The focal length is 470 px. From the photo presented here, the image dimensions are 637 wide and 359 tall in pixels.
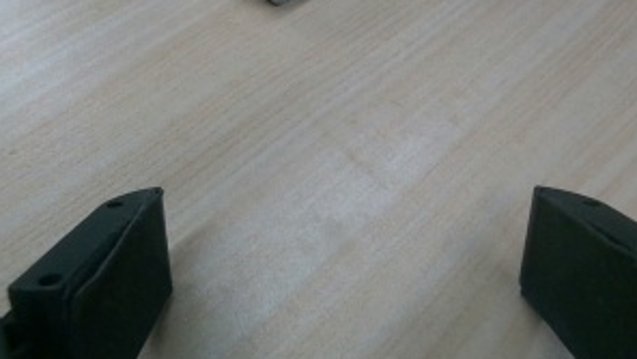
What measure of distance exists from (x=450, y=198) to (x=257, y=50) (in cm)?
7.2

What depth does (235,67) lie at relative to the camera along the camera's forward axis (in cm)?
13.8

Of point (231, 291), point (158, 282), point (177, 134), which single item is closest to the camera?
point (158, 282)

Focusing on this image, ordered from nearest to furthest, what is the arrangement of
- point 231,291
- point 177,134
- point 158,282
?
point 158,282 → point 231,291 → point 177,134

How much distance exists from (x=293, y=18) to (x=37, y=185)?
0.088 metres

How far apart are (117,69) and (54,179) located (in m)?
0.038

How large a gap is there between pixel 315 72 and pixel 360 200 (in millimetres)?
44

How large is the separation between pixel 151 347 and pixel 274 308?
0.027m

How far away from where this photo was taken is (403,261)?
0.110 metres

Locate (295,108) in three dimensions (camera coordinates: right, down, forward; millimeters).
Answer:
(-6, -20, 131)

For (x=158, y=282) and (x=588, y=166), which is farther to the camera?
(x=588, y=166)

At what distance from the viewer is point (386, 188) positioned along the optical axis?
0.119 m

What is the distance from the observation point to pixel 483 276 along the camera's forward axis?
0.356ft

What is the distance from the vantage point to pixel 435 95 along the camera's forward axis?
5.30 inches

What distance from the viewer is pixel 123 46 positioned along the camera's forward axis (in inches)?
5.52

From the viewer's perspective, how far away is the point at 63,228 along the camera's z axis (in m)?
0.112

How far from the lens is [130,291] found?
0.242 feet

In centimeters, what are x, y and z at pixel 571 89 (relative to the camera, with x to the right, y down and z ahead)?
(7.4, -2.7, 13.8)

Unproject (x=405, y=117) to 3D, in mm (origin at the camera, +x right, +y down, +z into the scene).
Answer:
(24, -17, 131)

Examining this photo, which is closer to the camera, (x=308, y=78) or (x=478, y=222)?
(x=478, y=222)

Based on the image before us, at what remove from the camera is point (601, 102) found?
0.445 feet

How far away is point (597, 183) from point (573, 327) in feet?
0.188

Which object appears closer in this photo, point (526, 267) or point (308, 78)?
point (526, 267)
